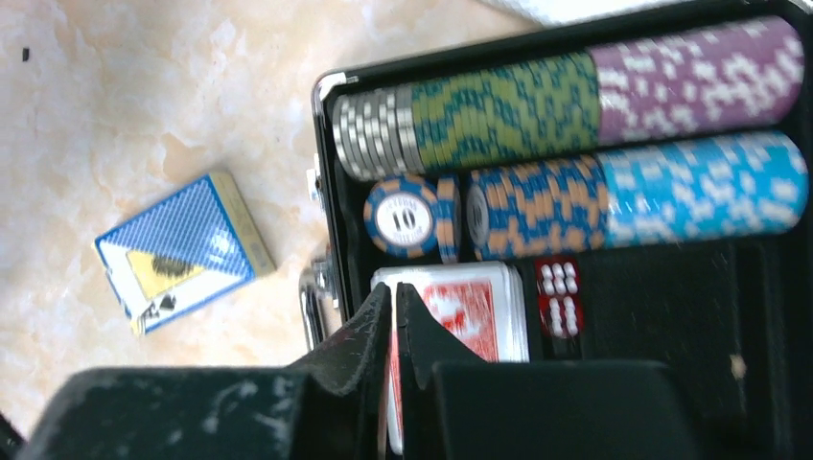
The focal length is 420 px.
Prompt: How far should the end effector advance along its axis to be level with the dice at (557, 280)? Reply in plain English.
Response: Roughly 25 mm ahead of the tips.

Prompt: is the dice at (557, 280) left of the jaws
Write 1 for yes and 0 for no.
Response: 0

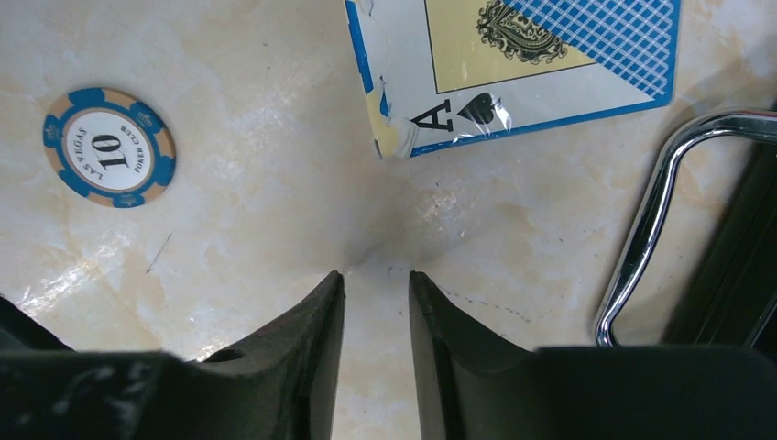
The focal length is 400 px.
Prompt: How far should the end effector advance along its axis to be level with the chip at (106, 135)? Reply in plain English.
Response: Roughly 25 mm ahead of the tips.

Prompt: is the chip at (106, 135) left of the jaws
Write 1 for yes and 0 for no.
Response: 1

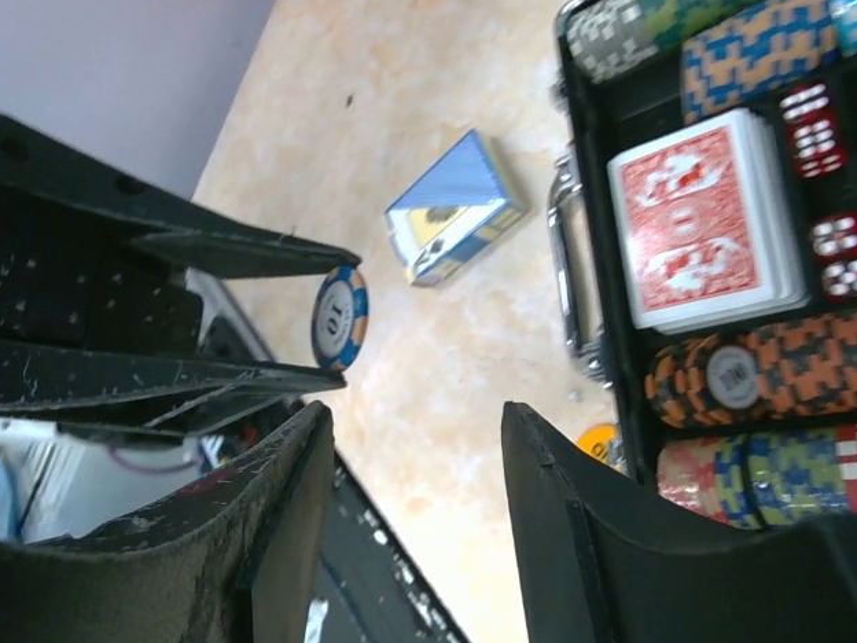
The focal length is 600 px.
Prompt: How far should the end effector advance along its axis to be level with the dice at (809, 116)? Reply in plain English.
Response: Roughly 151 mm ahead of the tips.

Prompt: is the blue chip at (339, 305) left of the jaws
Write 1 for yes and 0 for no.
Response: 1

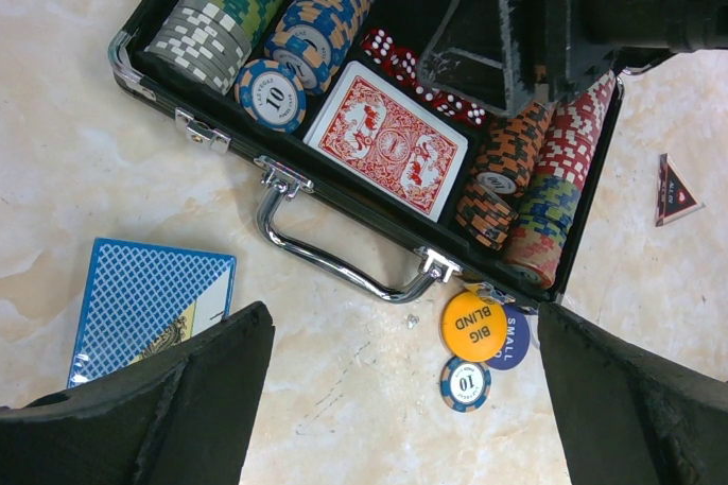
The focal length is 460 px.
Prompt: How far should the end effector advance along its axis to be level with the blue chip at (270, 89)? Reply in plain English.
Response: Roughly 148 mm ahead of the tips.

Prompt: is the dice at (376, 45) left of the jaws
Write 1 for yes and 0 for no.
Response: 1

